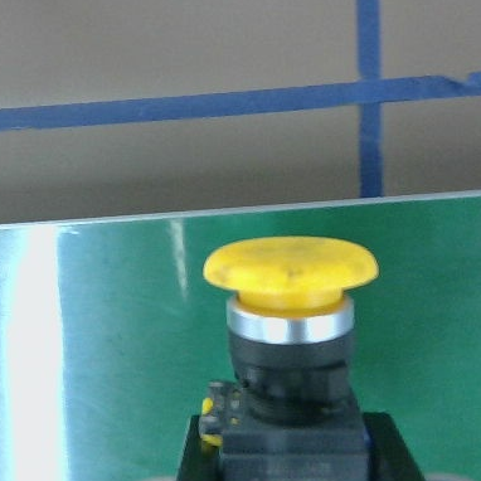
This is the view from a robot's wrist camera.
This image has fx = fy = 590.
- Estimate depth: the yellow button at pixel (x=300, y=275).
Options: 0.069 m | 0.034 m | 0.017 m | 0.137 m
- 0.137 m
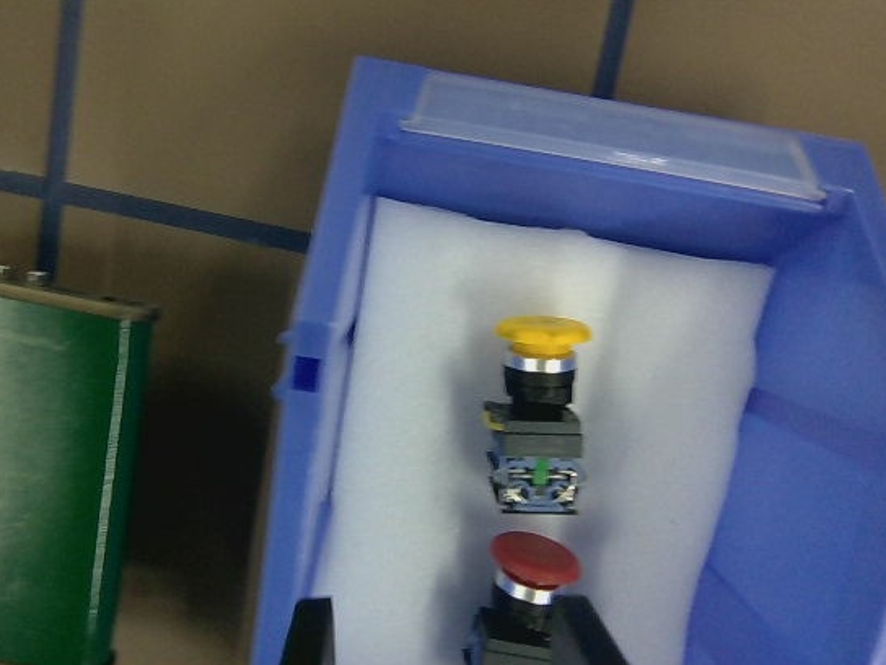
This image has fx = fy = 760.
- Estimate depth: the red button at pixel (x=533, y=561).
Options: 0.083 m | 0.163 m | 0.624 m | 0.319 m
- 0.319 m
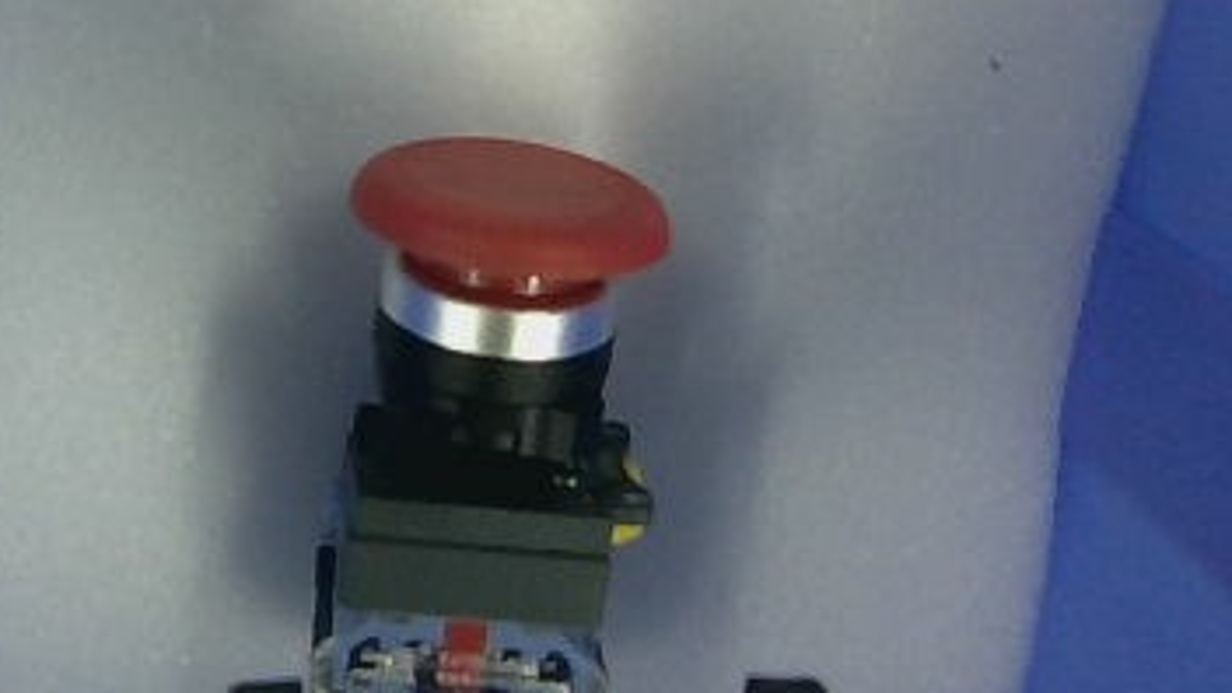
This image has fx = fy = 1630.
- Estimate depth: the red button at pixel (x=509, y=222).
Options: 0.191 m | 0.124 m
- 0.191 m
